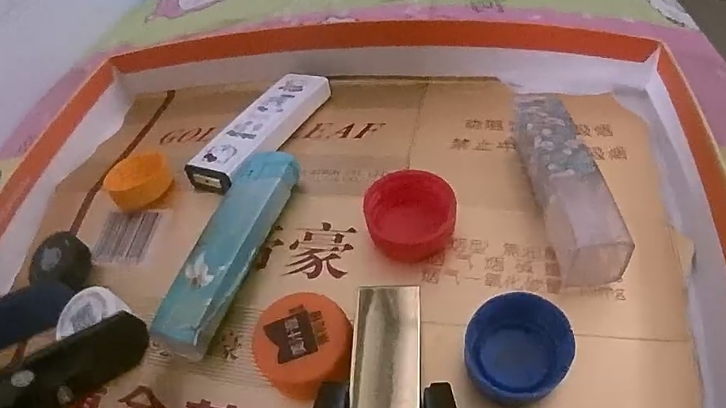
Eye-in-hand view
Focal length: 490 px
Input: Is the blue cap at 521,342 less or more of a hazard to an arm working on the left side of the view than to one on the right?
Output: less
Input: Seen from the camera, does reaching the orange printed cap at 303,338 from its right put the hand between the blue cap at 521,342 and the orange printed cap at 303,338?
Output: yes
